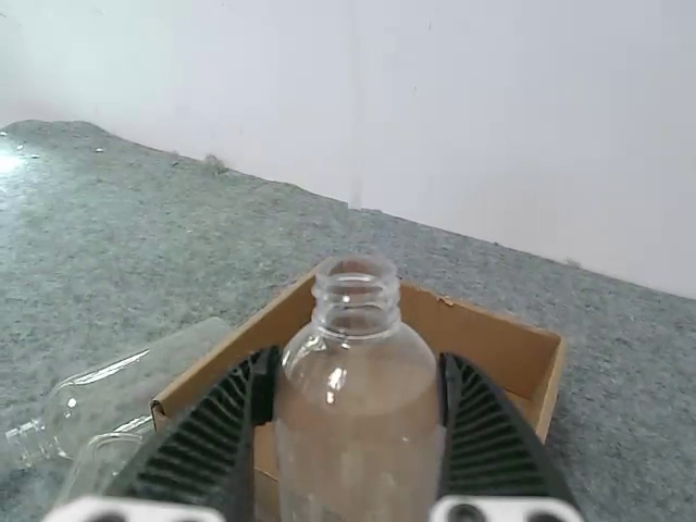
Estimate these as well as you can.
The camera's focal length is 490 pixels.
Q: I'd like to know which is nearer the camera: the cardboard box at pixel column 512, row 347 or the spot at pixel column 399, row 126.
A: The cardboard box at pixel column 512, row 347.
